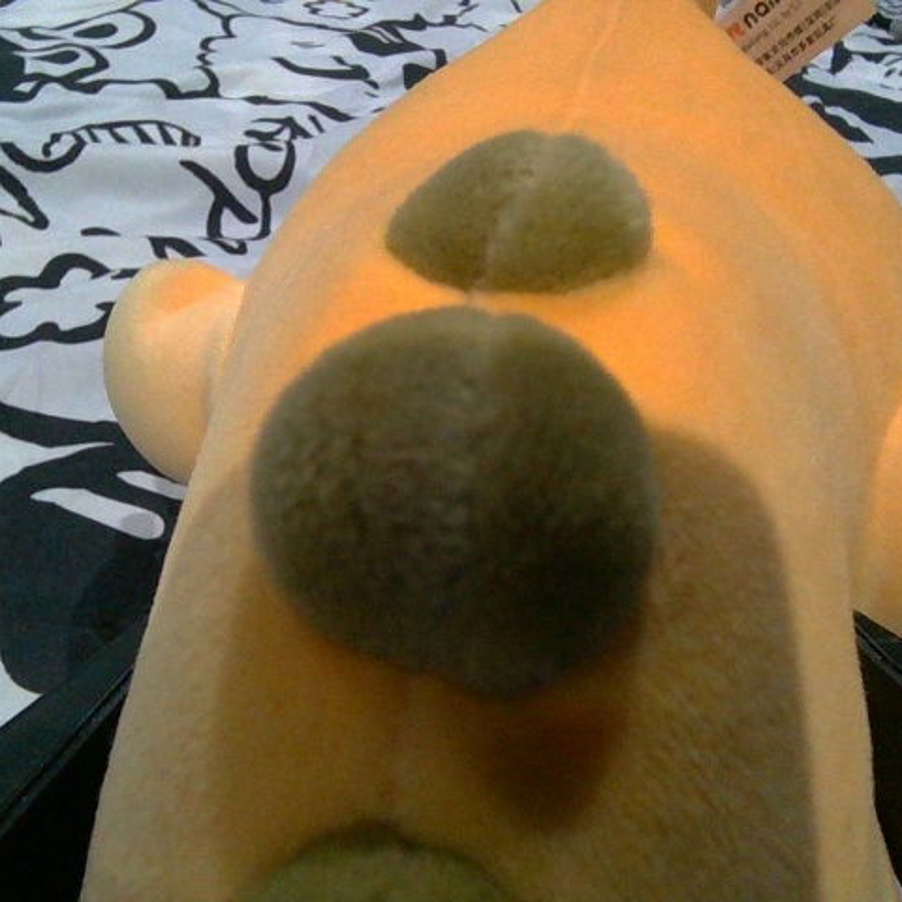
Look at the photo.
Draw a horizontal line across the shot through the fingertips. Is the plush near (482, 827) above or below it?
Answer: In the shot, the plush near (482, 827) is below the fingertips.
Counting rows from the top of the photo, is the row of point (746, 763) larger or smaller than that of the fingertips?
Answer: The row number is larger for point (746, 763).
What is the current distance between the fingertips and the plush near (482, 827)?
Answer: My estimate: 43 millimetres.
